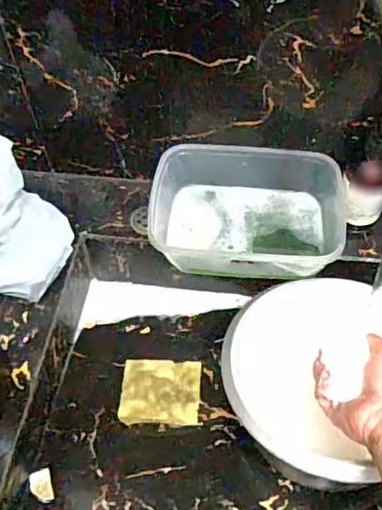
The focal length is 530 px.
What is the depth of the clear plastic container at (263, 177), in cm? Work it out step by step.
Endpoints: (147, 206), (345, 218)
Physical span ≈ 26.2 cm
Span in pixels = √((345 - 147)² + (218 - 206)²) = 198 px
Depth = focal length · physical span / span in pixels = 530 · 26.2 / 198 = 70.1 cm
